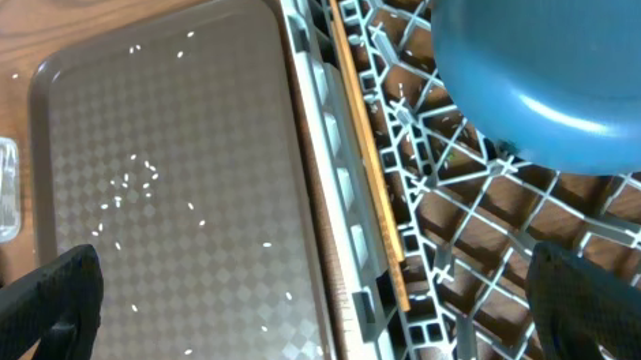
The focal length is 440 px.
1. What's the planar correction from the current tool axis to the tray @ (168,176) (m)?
To center the tray @ (168,176) on the tool axis, the gripper moves 0.147 m left and 0.158 m down.
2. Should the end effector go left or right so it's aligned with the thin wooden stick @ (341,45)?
I'm going with right.
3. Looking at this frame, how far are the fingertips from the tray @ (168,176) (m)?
Estimated at 0.366 m.
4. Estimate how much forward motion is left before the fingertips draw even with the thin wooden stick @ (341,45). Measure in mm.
The thin wooden stick @ (341,45) is 289 mm ahead.
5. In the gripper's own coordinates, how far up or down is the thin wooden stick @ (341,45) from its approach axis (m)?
The TCP, moving up or down in the gripper's frame to center on the thin wooden stick @ (341,45), needs to go 0.027 m down.
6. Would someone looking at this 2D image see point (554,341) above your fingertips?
No.
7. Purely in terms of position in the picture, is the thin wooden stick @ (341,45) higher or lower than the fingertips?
In the picture, the thin wooden stick @ (341,45) appears higher than the fingertips.
